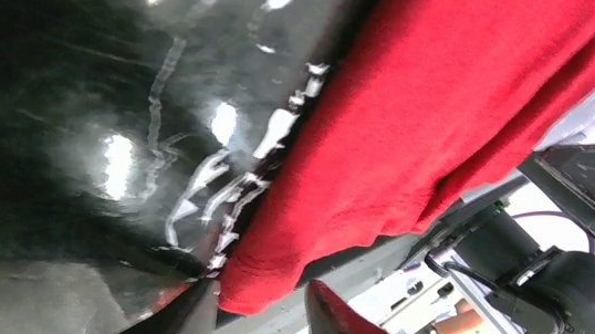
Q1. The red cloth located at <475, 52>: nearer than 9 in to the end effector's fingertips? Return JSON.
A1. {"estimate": true}

